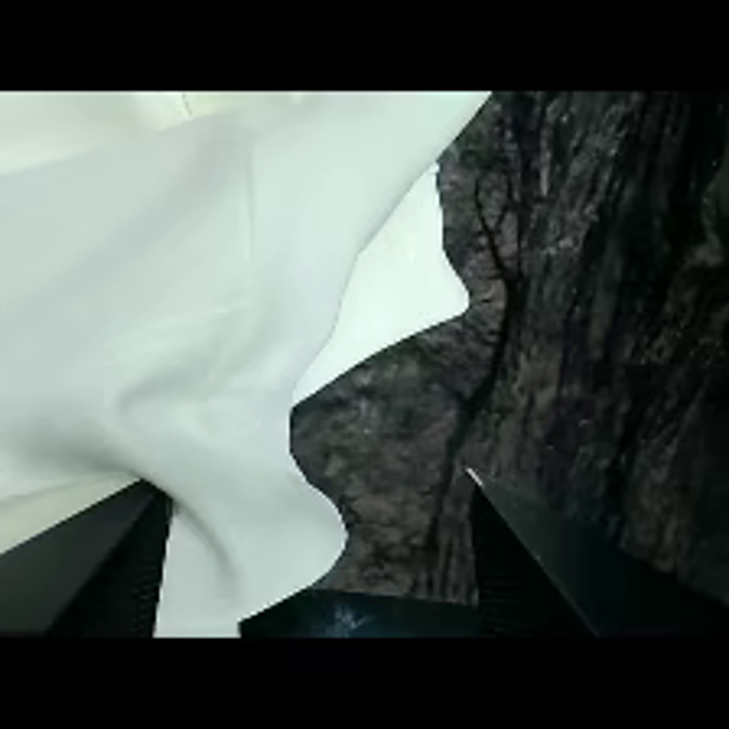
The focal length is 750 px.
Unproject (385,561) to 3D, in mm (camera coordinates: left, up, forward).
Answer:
(-31, -70, 334)

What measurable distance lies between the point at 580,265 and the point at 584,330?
0.090 ft

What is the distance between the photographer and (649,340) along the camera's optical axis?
1.052 feet

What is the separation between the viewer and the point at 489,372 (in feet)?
1.046

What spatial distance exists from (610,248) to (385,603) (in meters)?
0.182

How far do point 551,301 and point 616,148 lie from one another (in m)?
0.066

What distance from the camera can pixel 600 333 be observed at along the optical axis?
1.046 ft

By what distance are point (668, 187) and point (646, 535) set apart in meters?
0.152

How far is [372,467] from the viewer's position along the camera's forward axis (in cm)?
32.4

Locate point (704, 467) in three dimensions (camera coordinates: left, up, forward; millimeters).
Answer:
(-173, -28, 334)

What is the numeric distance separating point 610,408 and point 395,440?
0.095 meters

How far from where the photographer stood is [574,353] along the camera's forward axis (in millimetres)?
320

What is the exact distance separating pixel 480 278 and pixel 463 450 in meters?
0.074

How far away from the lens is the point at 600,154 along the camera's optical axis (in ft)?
0.998

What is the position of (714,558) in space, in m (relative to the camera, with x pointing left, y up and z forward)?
(-0.182, -0.070, 0.342)

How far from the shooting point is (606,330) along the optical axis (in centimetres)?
31.9

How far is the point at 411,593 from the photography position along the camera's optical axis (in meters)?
0.338

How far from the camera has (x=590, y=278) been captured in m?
0.314
